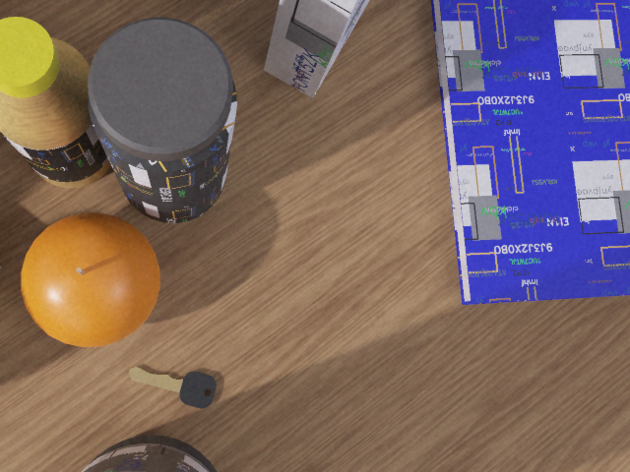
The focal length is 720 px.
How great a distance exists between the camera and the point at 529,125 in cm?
44.8

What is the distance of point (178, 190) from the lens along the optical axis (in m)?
0.333

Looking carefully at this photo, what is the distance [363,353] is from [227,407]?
8.5 cm

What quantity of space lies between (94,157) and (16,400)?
141 millimetres

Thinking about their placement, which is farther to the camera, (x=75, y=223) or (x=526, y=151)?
(x=526, y=151)

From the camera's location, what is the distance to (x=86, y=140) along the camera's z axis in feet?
1.145

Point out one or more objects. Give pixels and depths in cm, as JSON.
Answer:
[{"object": "jar", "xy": [164, 115], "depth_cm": 28.0}, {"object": "key", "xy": [185, 385], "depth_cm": 40.2}, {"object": "bottle", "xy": [40, 101], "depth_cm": 30.4}]

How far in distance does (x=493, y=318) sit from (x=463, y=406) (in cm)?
5.6

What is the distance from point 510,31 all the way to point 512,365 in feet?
0.678

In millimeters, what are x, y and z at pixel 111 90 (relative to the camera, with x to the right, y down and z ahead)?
(-79, -57, 278)

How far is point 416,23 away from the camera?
46.5 cm

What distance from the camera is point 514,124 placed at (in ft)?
1.466

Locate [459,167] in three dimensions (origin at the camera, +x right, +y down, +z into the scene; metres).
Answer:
(0.087, -0.041, 0.436)

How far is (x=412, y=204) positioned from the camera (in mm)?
444

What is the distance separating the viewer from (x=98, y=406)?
396mm

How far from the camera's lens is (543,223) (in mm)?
439
